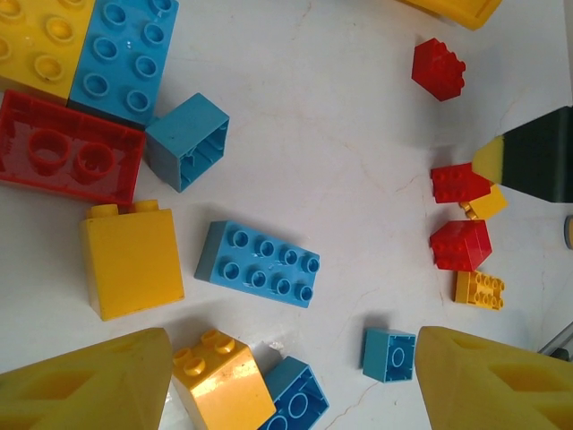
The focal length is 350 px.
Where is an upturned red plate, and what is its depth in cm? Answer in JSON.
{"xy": [72, 159], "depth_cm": 13.7}
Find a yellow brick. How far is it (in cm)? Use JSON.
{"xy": [132, 260], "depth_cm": 13.5}
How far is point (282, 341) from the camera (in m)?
0.21
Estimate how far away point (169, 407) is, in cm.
17.0
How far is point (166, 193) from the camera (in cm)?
17.5
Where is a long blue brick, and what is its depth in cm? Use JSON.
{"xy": [258, 264], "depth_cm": 18.3}
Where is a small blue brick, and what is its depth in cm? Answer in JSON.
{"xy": [389, 354], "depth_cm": 23.9}
